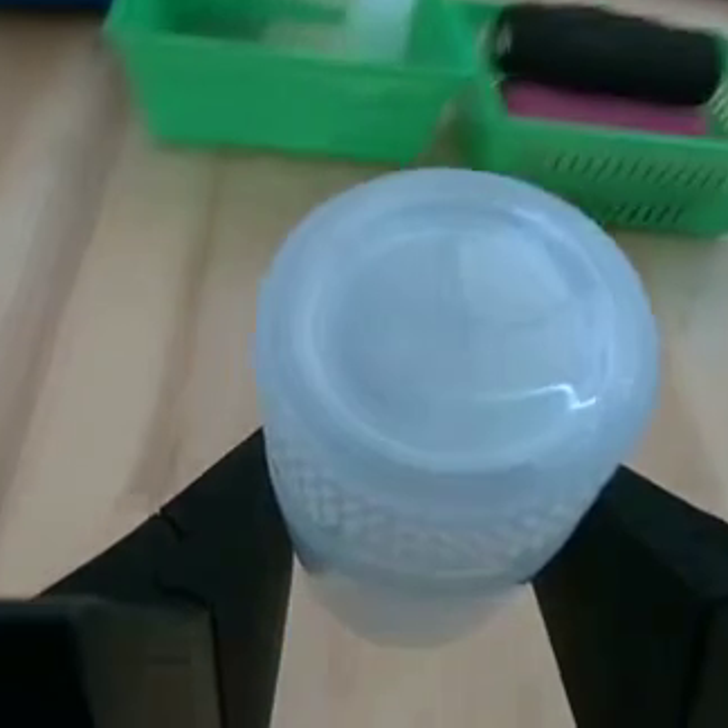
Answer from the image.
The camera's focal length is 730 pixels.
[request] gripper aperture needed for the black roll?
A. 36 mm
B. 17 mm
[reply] A
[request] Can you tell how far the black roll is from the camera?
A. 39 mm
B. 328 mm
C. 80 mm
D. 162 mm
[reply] B
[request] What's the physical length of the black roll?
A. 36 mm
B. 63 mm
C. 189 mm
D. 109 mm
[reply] D
